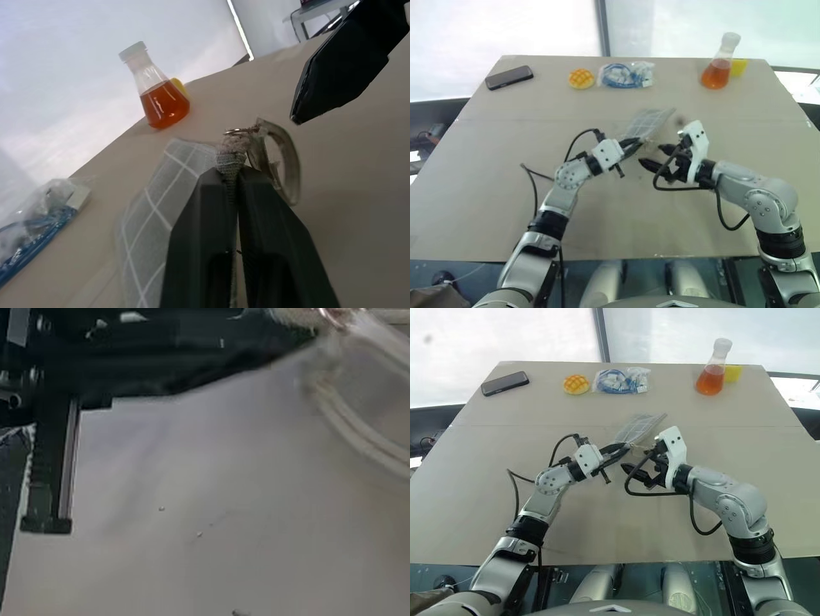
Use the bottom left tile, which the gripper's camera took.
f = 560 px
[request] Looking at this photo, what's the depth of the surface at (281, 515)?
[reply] 0.212 m
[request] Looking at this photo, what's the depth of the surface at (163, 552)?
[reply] 0.220 m
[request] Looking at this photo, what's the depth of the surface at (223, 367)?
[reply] 0.145 m
